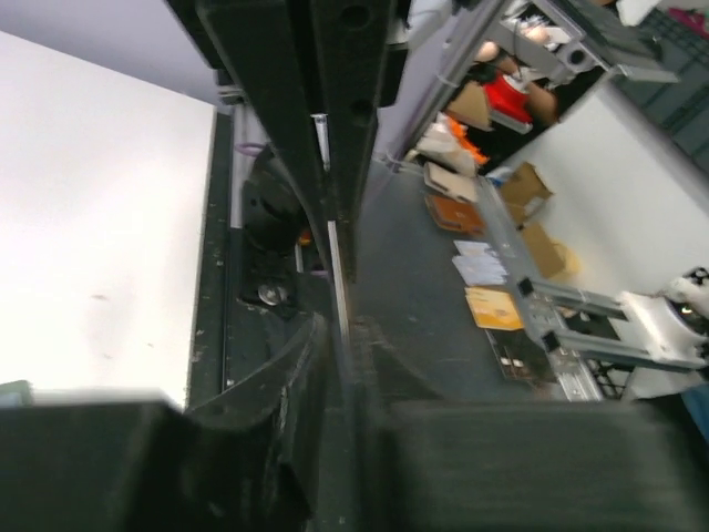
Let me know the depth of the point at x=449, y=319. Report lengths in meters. 0.63 meters or so.
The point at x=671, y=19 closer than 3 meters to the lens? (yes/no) Yes
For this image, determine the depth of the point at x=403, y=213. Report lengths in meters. About 0.74 meters from the camera.
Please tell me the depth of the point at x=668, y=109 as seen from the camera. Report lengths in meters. 2.01 meters from the camera.
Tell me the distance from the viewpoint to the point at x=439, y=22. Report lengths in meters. Roughly 0.39 meters.
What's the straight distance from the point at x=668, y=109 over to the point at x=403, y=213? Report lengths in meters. It comes to 1.99 meters.
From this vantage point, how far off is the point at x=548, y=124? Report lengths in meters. The camera is 1.47 meters from the point at x=548, y=124.
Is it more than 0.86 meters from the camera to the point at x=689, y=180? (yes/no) Yes
